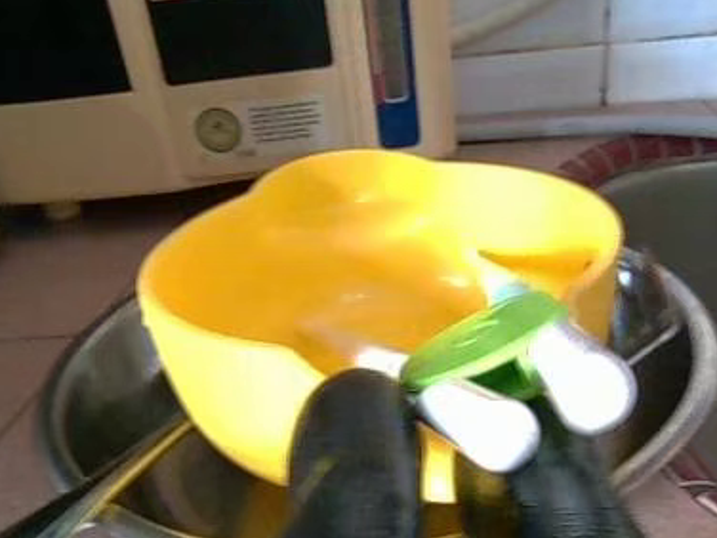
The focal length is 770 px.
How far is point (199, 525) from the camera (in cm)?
15.9
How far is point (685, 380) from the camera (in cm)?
16.8
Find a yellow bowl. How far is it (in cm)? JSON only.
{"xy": [361, 241], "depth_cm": 23.2}
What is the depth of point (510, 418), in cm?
8.2
